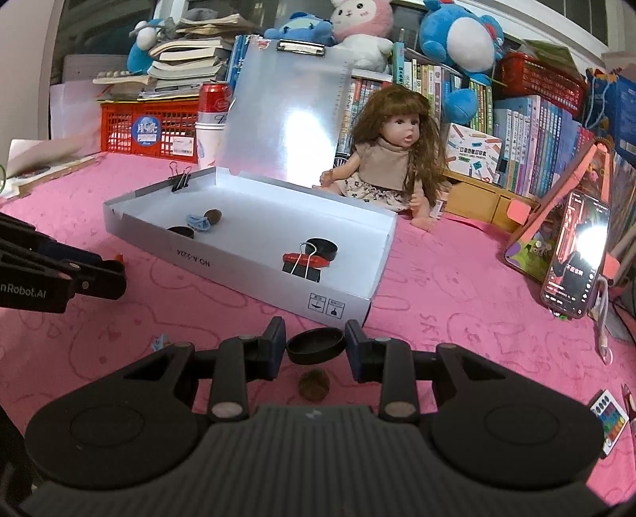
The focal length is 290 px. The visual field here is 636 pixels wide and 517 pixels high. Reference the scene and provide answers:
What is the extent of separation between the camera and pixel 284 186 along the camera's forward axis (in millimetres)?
436

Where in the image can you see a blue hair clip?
[158,342]

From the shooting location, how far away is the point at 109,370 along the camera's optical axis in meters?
0.14

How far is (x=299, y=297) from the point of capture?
220mm

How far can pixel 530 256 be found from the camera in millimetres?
369

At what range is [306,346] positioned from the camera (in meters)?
0.14

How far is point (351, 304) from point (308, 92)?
1.550 feet

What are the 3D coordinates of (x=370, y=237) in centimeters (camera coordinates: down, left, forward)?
(-2.0, -7.2, 38.0)

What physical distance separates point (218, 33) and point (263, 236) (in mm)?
510

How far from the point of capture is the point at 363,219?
16.18 inches

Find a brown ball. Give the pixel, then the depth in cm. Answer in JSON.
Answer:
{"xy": [313, 385], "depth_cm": 16.3}

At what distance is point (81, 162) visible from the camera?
481mm

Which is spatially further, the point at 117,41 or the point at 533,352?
the point at 117,41

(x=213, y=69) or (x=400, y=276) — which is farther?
(x=213, y=69)

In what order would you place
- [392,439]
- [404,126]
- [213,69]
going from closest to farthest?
[392,439]
[404,126]
[213,69]

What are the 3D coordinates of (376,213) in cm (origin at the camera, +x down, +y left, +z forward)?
(-5.5, -8.7, 40.4)

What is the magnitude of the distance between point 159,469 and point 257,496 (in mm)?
18

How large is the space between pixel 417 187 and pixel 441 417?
462 mm

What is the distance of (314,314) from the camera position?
0.22 m
